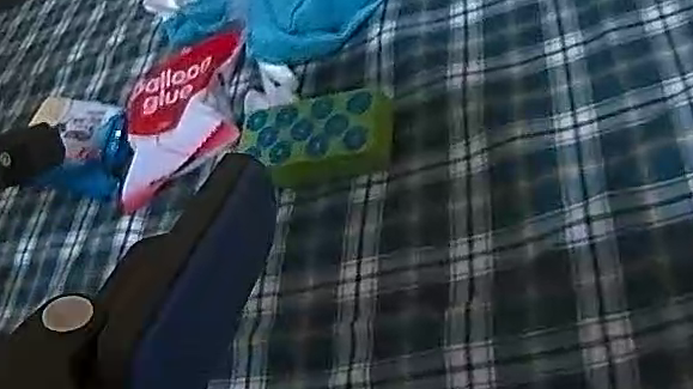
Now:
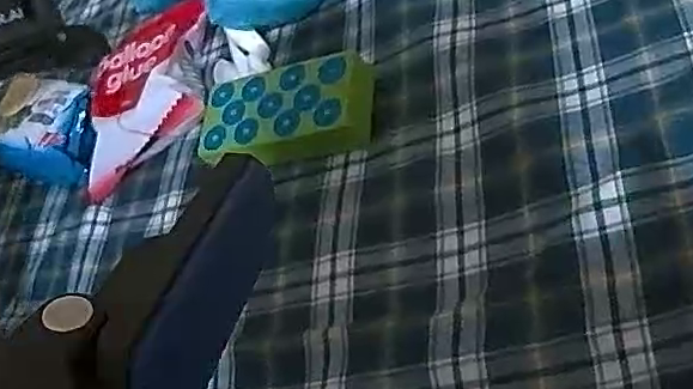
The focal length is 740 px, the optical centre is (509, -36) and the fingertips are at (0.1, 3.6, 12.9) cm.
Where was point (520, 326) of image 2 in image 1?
[520, 318]
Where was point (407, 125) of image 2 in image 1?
[423, 151]
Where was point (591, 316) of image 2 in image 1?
[582, 309]
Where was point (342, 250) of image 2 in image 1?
[367, 256]
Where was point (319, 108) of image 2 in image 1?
[348, 135]
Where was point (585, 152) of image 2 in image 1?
[577, 177]
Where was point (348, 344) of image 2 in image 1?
[372, 334]
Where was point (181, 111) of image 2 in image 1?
[219, 135]
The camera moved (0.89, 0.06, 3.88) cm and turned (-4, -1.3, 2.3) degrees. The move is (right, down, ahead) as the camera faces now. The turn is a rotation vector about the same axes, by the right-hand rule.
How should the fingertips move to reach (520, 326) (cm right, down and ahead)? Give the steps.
Same point in image 1: (520, 318)
Lens distortion: large, but it mostly cancels out here
With the camera's turn undone = (520, 318) rotated by (4, 1.3, -2.3) degrees = (549, 256)
Disparity in y = 256 - 326 = -70 px
Pixels from centre = 256 - (-36) = 292 px
Depth = (focal length * move down - pixels from centre * move ahead) / disparity = (740 * 0.06 - 292 * 3.88) / (-70) = (44.4 - 1132.96) / (-70) = -1088.56 / (-70) = 15.6 cm
Right of the camera: about 0.2 cm
Down from the camera: about 8.3 cm
Offset = (right, down, depth) - fingertips = (0.2, 8.3, 15.6) - (0.1, 3.6, 12.9) = (0.1, 4.7, 2.7) cm
Between the fingers? no
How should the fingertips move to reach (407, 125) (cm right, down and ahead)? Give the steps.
Same point in image 1: (423, 151)
Lens distortion: small
With the camera's turn undone = (423, 151) rotated by (4, 1.3, -2.3) degrees = (448, 99)
Disparity in x = 448 - 407 = 41 px
Pixels from centre = 448 - 509 = -61 px
Depth = (focal length * move right - pixels from centre * move ahead) / disparity = (740 * 0.89 - (-61) * 3.88) / 41 = (658.6 - (-236.68)) / 41 = 895.28 / 41 = 21.8 cm
Right of the camera: about -3.1 cm
Down from the camera: about 4.9 cm
Offset = (right, down, depth) - fingertips = (-3.1, 4.9, 21.8) - (0.1, 3.6, 12.9) = (-3.2, 1.3, 8.9) cm
Between the fingers? no
